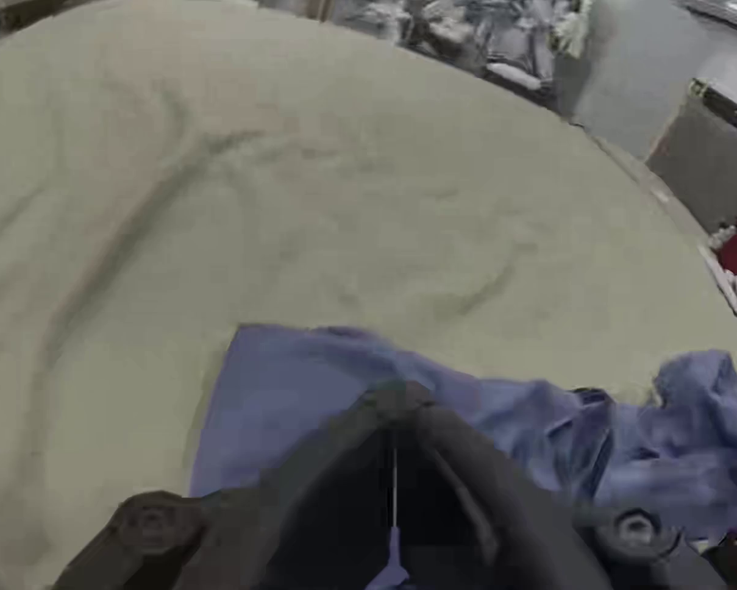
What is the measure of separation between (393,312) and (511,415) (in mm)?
111

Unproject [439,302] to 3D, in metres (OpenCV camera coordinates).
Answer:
(0.053, 0.006, 0.256)

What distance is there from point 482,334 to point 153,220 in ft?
0.83

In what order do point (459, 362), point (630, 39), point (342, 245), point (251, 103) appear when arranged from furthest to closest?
1. point (630, 39)
2. point (251, 103)
3. point (342, 245)
4. point (459, 362)

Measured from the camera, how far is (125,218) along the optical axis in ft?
0.68

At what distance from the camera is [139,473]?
0.13 m

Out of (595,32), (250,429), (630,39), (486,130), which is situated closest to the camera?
(250,429)

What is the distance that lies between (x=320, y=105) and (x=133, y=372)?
1.264 ft

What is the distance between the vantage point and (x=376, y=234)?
280 mm

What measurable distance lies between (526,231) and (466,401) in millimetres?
277

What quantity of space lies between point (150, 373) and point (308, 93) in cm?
41.1

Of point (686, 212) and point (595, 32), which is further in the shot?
point (595, 32)

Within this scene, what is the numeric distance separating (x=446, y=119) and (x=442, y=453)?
0.55 metres

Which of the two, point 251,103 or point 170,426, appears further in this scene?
point 251,103

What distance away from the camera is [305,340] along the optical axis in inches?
6.18

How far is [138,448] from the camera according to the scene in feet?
0.45

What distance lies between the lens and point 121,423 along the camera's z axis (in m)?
0.14

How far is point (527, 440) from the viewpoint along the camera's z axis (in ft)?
0.47

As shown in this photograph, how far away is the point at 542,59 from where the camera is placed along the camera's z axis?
2214 millimetres

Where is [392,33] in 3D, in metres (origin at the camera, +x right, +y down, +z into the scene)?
(0.216, -2.774, 2.972)

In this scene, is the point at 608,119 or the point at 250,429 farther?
the point at 608,119

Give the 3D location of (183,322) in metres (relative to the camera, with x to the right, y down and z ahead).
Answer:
(-0.106, 0.019, 0.184)

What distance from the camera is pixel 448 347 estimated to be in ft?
0.76
